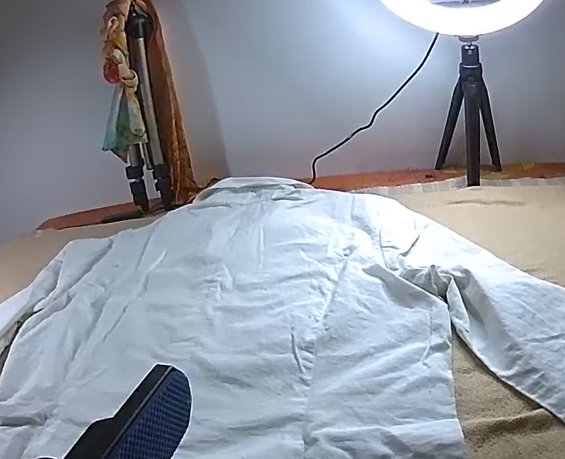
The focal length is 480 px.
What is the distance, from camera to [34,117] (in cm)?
76.5

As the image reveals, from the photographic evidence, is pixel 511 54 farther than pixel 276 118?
No

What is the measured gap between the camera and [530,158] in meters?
0.67

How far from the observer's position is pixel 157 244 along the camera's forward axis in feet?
1.97

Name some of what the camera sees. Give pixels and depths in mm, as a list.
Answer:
- cloth (141, 98): 672 mm
- tripod (471, 93): 594 mm

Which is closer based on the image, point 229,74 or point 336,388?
point 336,388

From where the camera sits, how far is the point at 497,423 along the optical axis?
0.28 metres

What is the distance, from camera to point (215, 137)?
0.74 meters

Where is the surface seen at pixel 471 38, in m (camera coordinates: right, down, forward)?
(0.237, -0.255, 0.557)

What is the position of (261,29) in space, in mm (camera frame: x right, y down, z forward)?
(-40, -288, 655)

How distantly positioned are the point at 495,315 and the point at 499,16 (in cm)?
38.7

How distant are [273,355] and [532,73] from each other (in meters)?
0.55

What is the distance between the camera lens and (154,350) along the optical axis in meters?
0.42

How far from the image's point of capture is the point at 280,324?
425 millimetres

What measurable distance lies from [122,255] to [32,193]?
388 millimetres

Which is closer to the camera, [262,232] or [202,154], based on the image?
[262,232]

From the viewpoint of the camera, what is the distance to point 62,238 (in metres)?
0.74

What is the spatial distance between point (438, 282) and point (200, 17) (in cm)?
51.3
